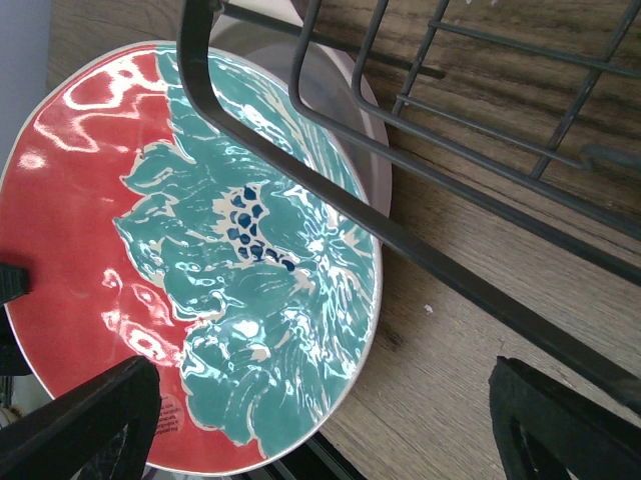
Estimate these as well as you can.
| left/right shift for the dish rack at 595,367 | Right: 4.5 centimeters. |
